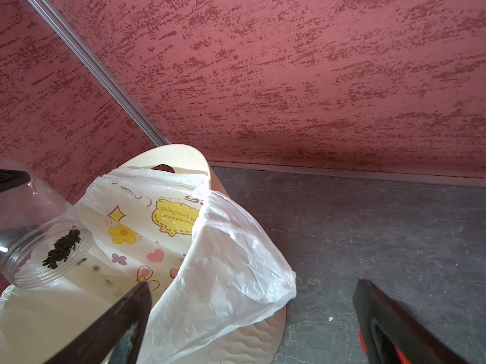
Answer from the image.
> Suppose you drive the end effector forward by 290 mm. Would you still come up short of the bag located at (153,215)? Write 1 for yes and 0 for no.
0
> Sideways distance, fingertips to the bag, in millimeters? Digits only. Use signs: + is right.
-162
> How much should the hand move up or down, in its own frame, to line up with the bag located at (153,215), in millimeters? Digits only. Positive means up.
-119
